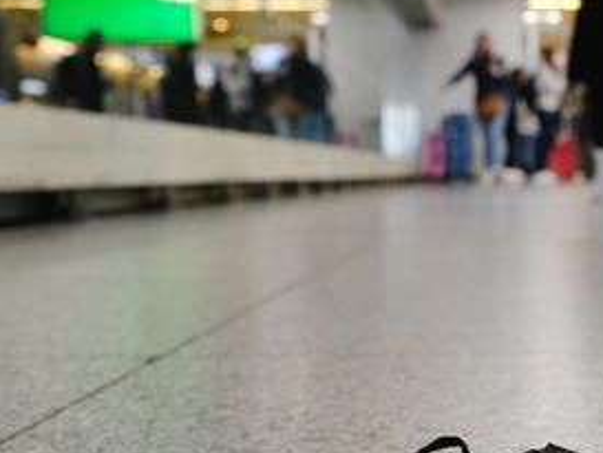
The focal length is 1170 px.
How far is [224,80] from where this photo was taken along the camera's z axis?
26.9ft

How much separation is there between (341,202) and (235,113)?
1.04 m

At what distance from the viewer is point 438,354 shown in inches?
55.8

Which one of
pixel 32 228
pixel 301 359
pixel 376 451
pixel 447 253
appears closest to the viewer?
pixel 376 451

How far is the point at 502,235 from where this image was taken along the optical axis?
399cm

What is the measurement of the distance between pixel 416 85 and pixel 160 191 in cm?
1583

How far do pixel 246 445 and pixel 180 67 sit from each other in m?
6.38

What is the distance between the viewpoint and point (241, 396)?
1.19 meters

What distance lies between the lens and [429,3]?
758 inches

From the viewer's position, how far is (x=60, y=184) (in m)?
4.92

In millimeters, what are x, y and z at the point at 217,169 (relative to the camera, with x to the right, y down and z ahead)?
(-533, -374, 7745)

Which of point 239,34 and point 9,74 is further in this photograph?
point 239,34

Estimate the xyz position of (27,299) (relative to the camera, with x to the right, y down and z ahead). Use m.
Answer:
(-0.48, 0.13, 2.18)

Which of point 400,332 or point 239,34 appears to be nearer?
point 400,332

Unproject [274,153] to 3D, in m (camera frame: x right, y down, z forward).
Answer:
(-0.21, -0.61, 9.85)

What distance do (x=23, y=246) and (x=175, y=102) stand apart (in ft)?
11.5

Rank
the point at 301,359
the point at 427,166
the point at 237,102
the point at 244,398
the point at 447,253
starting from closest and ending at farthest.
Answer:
the point at 244,398
the point at 301,359
the point at 447,253
the point at 237,102
the point at 427,166

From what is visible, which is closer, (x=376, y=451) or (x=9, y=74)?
(x=376, y=451)

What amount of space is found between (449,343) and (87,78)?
4.36m

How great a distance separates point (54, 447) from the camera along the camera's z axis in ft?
3.25

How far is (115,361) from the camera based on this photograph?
1444 millimetres

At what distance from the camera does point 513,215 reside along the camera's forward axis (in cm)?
568

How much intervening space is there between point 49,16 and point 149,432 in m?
4.32
